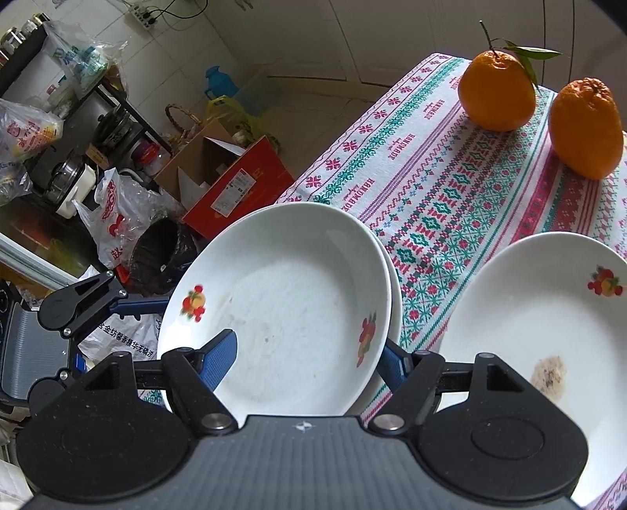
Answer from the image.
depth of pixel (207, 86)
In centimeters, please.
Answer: Estimated at 132 cm.
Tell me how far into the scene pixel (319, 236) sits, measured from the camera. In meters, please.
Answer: 0.20 m, roughly.
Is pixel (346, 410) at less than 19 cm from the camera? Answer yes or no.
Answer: yes
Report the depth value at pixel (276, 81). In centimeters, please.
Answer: Depth: 137 cm.
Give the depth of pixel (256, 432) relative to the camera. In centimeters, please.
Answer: Roughly 5 cm.
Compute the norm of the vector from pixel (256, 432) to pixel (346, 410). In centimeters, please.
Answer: Estimated: 8 cm.
